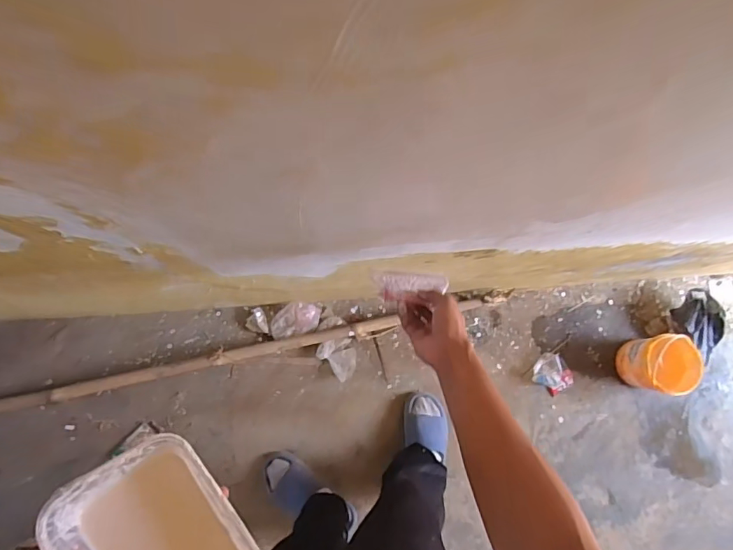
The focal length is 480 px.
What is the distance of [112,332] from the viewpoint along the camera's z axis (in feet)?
4.231

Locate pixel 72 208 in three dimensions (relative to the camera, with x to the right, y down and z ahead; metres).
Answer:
(-0.290, -0.065, 0.471)

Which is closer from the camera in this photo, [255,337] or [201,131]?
[201,131]

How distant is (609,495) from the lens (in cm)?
129.6

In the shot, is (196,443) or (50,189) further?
(196,443)

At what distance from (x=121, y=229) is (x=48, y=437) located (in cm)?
98.4

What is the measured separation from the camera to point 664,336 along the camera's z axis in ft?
4.002

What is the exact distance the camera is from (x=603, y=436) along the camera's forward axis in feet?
4.355

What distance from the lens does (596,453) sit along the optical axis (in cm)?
132.1

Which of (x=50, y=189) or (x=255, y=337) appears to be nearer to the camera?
(x=50, y=189)

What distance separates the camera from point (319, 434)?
128.1 cm

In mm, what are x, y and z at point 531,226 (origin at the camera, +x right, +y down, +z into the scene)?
(242, -71, 697)

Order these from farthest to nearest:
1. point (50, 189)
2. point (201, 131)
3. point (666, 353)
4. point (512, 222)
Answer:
point (666, 353) → point (512, 222) → point (50, 189) → point (201, 131)

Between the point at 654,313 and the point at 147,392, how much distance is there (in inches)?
55.86

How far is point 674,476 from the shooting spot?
51.58 inches

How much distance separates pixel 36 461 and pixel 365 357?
0.888 m

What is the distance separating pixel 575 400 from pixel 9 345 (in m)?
1.506

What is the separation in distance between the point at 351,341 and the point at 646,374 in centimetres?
77.6

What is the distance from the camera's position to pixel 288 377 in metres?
1.309

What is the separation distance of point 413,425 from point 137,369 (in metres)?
0.751

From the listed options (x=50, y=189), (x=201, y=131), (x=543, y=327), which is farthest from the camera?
(x=543, y=327)

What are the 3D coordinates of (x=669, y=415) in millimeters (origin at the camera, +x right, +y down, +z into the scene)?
(846, 394, 1335)

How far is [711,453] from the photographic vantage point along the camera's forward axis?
1.327 m
